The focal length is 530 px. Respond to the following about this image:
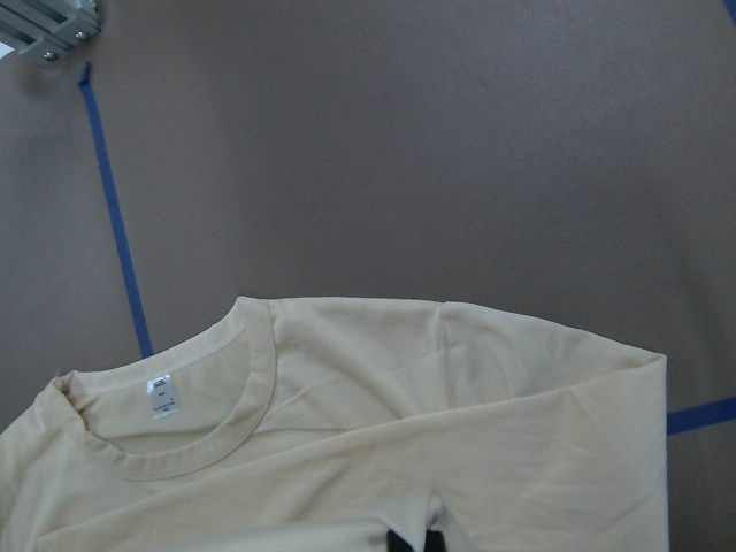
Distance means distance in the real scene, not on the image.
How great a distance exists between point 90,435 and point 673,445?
36.7 centimetres

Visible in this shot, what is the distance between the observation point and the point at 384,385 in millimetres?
305

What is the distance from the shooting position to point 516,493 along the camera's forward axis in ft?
0.882

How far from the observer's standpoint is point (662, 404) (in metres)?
0.254

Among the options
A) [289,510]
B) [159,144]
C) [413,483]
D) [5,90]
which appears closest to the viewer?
[413,483]

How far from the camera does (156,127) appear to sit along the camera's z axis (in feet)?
1.254

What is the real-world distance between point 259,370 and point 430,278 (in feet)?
0.405

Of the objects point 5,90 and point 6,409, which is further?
point 5,90

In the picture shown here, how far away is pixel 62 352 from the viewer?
0.394 m

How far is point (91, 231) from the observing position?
39.5cm

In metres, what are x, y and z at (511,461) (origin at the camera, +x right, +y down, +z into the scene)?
(0.072, 0.096, 0.271)

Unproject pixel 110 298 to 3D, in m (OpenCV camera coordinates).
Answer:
(-0.186, 0.017, 0.383)

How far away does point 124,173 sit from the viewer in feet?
1.276

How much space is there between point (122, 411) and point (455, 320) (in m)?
0.242

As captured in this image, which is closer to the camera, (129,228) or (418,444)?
(418,444)

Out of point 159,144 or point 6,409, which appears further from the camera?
point 6,409

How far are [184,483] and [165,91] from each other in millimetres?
272

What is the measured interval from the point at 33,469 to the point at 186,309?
0.575 ft

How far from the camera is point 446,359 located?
292mm

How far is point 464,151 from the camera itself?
1.004 feet

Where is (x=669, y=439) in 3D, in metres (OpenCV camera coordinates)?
(0.149, 0.082, 0.263)

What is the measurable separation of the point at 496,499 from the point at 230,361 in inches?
7.10

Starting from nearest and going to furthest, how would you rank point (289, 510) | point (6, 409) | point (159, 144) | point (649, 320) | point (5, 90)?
point (649, 320) → point (289, 510) → point (159, 144) → point (6, 409) → point (5, 90)
